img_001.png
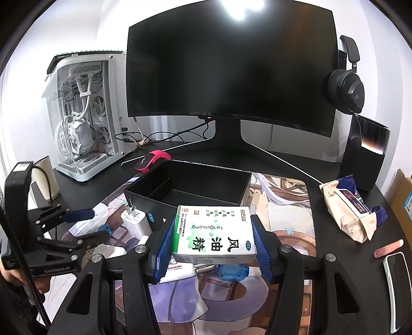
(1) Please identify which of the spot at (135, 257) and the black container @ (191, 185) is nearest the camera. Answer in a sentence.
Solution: The spot at (135, 257) is closer.
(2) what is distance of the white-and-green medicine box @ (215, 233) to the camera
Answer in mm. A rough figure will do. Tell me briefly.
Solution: Around 100mm.
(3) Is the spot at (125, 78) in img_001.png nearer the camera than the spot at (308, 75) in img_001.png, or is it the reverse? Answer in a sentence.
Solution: The spot at (308, 75) in img_001.png is nearer the lens.
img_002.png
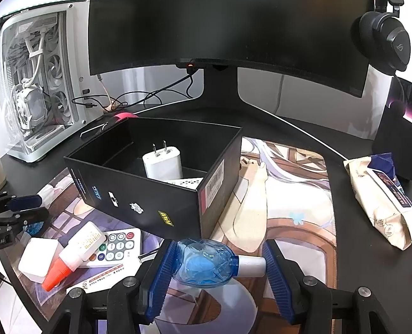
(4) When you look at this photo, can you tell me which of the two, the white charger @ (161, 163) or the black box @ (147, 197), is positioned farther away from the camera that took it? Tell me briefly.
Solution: The white charger, I'd say.
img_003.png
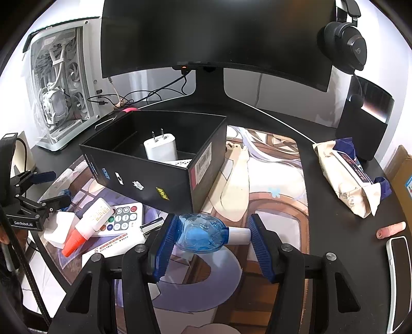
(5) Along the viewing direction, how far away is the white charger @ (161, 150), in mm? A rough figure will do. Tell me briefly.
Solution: Looks like 194mm.
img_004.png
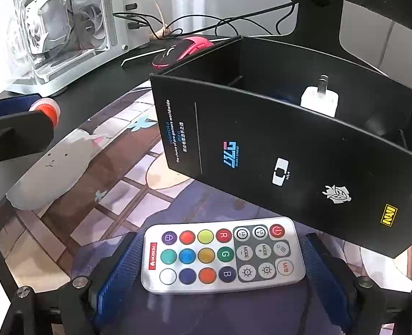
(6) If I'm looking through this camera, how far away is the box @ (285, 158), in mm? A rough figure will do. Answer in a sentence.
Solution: I'd say 101mm.
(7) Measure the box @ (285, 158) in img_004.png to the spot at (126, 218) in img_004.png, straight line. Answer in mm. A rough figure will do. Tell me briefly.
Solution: ~102mm
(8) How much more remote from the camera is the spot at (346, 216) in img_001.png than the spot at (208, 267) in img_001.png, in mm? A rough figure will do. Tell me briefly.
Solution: 32mm farther.
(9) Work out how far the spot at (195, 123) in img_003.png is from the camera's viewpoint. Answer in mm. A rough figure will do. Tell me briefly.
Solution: About 212mm.
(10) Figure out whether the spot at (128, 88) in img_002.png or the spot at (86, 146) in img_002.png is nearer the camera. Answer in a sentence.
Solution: It looks like the spot at (86, 146) in img_002.png is nearer.
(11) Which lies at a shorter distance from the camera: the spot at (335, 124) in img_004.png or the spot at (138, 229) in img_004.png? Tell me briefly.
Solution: Looks like the spot at (335, 124) in img_004.png.
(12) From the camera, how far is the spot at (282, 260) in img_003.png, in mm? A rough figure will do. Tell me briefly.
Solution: About 67mm from the camera.
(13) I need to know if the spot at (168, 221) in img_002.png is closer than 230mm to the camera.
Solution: yes
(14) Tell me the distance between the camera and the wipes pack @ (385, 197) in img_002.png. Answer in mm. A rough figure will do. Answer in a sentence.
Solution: The camera is 171mm from the wipes pack @ (385, 197) in img_002.png.
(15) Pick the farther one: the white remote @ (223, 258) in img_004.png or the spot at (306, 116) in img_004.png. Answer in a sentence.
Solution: The white remote @ (223, 258) in img_004.png is the farther one.
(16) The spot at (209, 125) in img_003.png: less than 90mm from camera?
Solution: no
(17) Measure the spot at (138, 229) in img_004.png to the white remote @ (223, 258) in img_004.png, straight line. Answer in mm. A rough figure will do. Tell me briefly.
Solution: Around 55mm.
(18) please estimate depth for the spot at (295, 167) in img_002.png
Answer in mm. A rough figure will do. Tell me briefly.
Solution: 272mm or so.
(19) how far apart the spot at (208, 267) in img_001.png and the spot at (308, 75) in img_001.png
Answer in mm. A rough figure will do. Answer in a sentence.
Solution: That's roughly 403mm.
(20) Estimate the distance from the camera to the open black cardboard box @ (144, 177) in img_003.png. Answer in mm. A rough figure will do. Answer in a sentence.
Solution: It's about 139mm away.
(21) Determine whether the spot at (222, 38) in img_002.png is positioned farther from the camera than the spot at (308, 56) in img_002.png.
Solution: yes
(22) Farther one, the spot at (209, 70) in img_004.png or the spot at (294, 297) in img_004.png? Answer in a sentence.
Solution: The spot at (209, 70) in img_004.png is the farther one.
